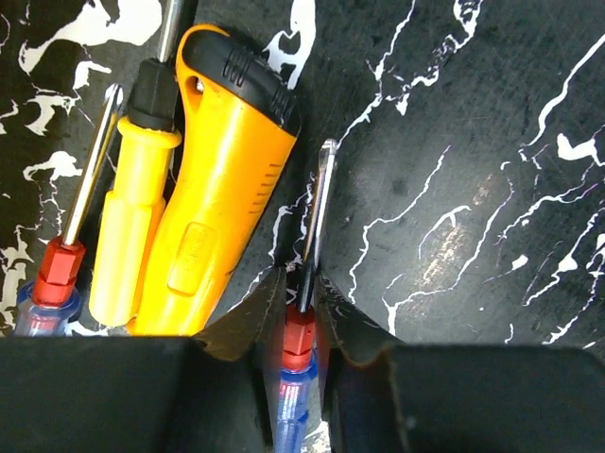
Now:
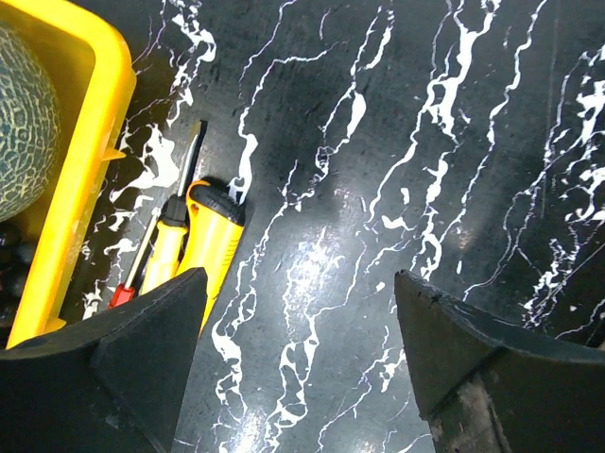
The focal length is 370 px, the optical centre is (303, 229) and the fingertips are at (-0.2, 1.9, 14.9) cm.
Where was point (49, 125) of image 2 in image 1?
out of view
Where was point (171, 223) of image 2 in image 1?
[146, 121]
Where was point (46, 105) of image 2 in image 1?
out of view
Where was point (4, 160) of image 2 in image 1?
out of view
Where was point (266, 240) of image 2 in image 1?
[331, 169]
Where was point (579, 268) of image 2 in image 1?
out of view
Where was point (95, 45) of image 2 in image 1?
out of view
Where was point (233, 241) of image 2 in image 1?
[272, 165]
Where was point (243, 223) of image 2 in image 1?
[296, 129]
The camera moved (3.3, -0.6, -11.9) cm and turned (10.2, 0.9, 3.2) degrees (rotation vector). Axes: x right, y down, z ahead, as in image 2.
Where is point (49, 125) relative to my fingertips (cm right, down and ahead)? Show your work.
Same point in image 1: out of view, so can't triangulate
Depth: about 17.0 cm
Right of the camera: about -11.9 cm
Down from the camera: about -4.9 cm
Offset = (right, down, depth) - fingertips = (-11.9, -4.9, 17.0) - (-0.2, 1.9, 14.9) = (-11.7, -6.8, 2.1) cm
Between the fingers? no
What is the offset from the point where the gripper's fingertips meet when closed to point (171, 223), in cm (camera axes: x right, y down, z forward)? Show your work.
Same point in image 1: (146, 121)
Lens distortion: small
Corrected for the turn = (146, 121) rotated by (-10.2, -0.9, -3.2) degrees = (141, 198)
Parallax in x = 141 - 171 = -30 px
Pixels from centre = 141 - 303 = -162 px
Depth = (focal length * move right - pixels from centre * move ahead) / parallax = (370 * 3.3 - (-162) * (-11.9)) / (-30) = (1221 - 1927.8) / (-30) = -706.8 / (-30) = 23.6 cm
Right of the camera = (x - centre x) * depth / focal length = (171 - 303) * 23.6 / 370 = -8.4 cm
Down from the camera = (y - centre y) * depth / focal length = (223 - 229) * 23.6 / 370 = -0.4 cm
Offset = (right, down, depth) - fingertips = (-8.4, -0.4, 23.6) - (-0.2, 1.9, 14.9) = (-8.2, -2.3, 8.7) cm
Between the fingers? no
